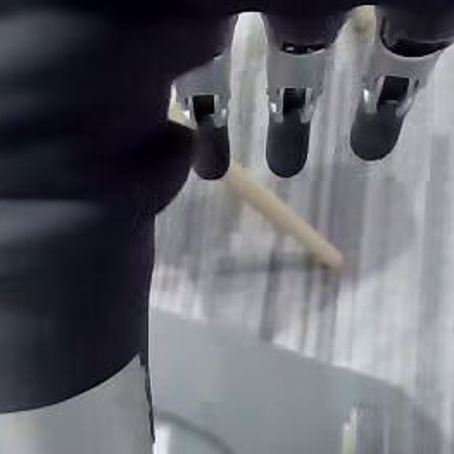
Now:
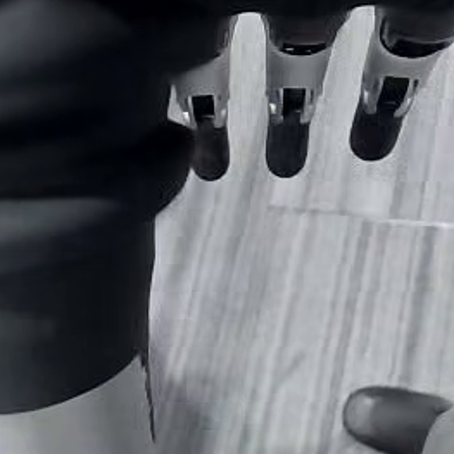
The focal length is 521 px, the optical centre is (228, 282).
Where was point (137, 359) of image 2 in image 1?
on the gripper
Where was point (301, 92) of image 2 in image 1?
on the gripper
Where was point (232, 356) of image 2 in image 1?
out of view
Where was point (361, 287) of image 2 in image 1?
out of view
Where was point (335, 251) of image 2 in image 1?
out of view
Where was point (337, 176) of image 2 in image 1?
out of view
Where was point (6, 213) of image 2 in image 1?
on the gripper
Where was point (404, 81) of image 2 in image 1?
on the gripper
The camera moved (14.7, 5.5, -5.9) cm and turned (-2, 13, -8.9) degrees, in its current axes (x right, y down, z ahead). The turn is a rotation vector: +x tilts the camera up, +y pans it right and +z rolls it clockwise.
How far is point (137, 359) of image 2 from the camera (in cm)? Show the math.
Match in image 1: it moves with the camera, so can't triangulate
Estimated depth: about 5.9 cm
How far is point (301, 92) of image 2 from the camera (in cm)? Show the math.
Match in image 1: it moves with the camera, so can't triangulate
Estimated depth: about 14.6 cm
